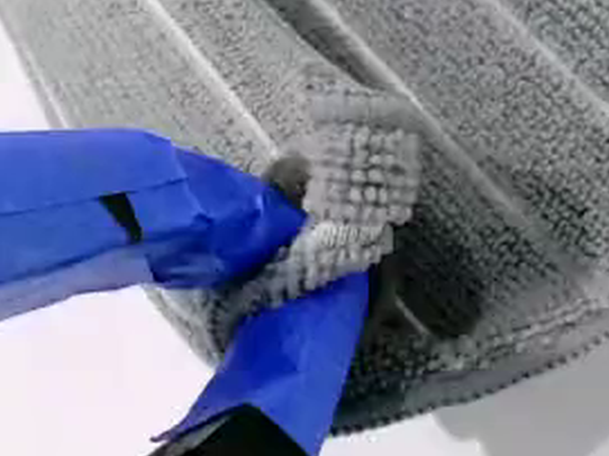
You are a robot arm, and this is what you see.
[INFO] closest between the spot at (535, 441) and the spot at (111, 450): spot at (535, 441)
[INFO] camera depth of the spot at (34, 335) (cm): 28.2
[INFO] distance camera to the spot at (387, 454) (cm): 20.2
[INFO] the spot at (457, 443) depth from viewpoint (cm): 19.0
